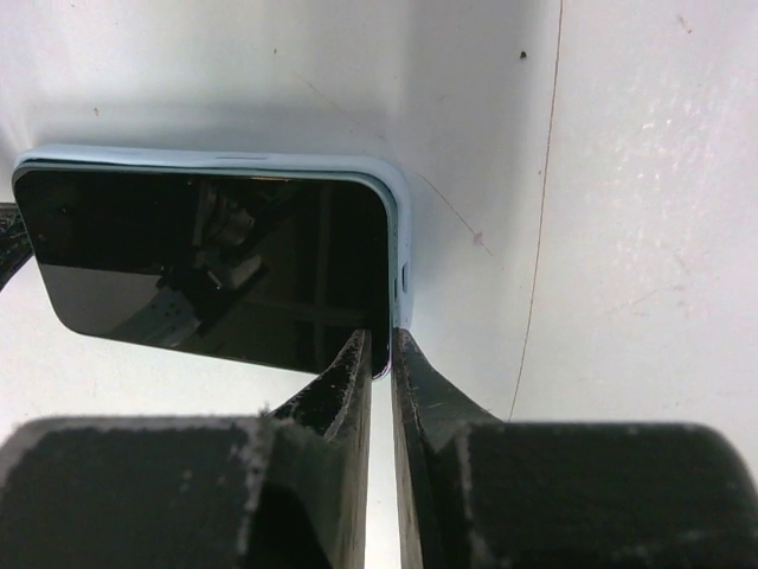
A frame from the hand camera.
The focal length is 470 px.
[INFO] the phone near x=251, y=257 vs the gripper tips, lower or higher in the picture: higher
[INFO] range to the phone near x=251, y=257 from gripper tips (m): 0.052
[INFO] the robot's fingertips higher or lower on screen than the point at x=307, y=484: higher
